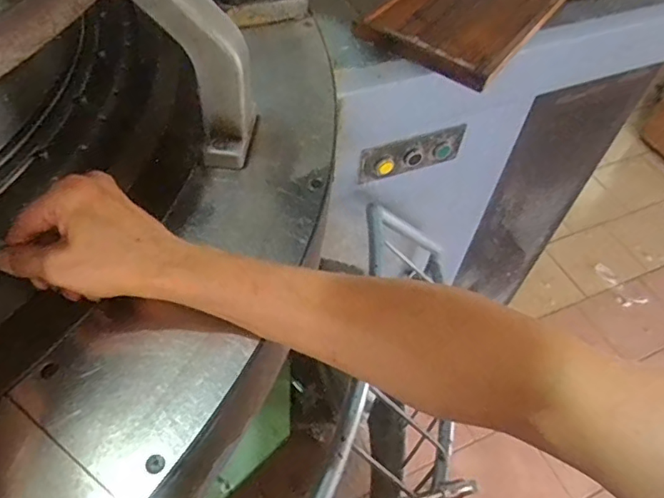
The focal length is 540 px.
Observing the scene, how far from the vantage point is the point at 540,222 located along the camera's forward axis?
1.138 metres

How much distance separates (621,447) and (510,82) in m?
0.580

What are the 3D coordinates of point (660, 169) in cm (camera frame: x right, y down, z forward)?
(144.7, -35.2, 238.4)

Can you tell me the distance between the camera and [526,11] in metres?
0.667

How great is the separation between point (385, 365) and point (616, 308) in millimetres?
1851

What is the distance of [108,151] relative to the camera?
0.473 meters

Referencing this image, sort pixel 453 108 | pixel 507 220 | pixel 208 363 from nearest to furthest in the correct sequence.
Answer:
1. pixel 208 363
2. pixel 453 108
3. pixel 507 220

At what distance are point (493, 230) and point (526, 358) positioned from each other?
771 mm

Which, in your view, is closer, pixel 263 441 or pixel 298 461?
pixel 263 441

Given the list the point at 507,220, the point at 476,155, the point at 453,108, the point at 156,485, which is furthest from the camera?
the point at 507,220

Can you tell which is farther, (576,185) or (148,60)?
(576,185)

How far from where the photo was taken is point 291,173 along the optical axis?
0.484 m

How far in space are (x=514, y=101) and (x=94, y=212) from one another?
63.7 centimetres

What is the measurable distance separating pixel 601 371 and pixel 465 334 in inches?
3.10

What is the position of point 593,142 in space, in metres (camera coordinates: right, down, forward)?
(0.469, -0.192, 0.968)

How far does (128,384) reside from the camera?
36.2 cm

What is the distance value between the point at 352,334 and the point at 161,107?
313 millimetres

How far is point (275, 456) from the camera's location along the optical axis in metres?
1.478

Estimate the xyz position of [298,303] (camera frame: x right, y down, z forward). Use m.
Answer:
(-0.022, 0.035, 0.350)

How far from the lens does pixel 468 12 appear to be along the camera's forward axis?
2.143 ft

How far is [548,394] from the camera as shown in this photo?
0.330m

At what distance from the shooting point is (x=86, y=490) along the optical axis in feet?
1.037

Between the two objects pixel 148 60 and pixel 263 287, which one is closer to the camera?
pixel 263 287
